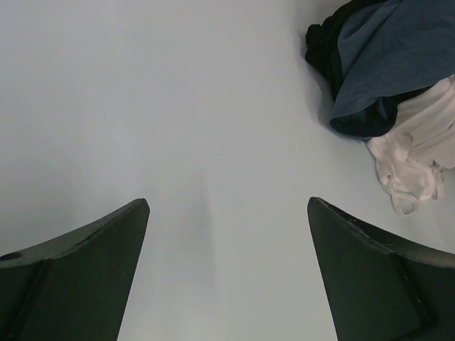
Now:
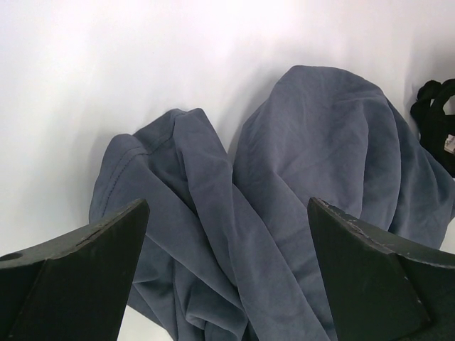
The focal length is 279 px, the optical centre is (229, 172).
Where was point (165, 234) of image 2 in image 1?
hidden
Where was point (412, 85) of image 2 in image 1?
[298, 33]
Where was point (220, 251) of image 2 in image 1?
hidden
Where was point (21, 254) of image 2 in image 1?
on the gripper
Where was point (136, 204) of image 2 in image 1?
on the gripper
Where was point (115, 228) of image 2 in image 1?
on the gripper
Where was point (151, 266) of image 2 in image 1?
hidden
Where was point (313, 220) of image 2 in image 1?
on the gripper
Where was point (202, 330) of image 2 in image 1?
out of view
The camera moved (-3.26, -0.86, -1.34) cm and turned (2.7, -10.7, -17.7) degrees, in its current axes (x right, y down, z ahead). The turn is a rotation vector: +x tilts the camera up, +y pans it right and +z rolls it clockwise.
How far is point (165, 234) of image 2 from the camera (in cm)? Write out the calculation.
Same point in image 1: hidden, so can't triangulate
Estimated depth ~ 18.4 cm
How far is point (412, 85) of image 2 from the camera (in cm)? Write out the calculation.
Same point in image 1: (298, 33)
Lens distortion: small
With the camera's turn undone = (298, 33) rotated by (-2.7, 10.7, 17.7) degrees = (394, 76)
Parallax in x = 394 - 412 = -18 px
Pixels from centre = 394 - 229 = 165 px
Depth = (focal length * move right - pixels from centre * move ahead) / parallax = (279 * (-3.26) - 165 * (-1.34)) / (-18) = (-909.54 - (-221.1)) / (-18) = -688.44 / (-18) = 38.2 cm
